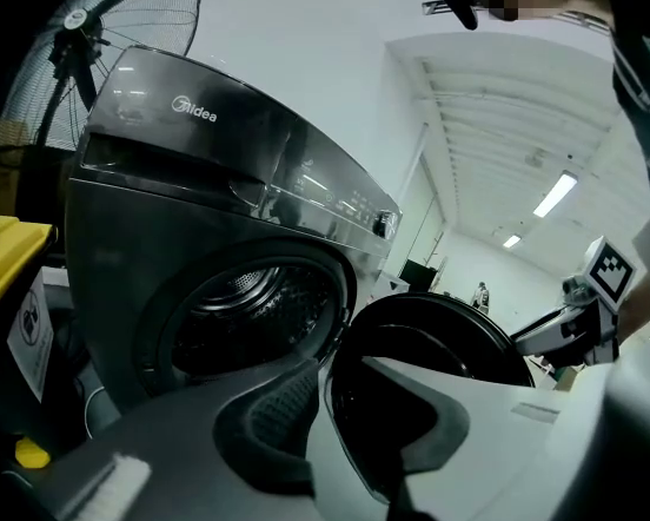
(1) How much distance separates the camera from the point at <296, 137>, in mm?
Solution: 189
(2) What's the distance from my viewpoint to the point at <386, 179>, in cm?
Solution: 163.2
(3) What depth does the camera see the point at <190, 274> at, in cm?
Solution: 17.6
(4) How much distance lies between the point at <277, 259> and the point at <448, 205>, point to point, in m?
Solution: 4.990
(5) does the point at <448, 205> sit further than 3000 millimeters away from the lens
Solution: yes
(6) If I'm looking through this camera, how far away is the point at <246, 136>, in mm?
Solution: 158
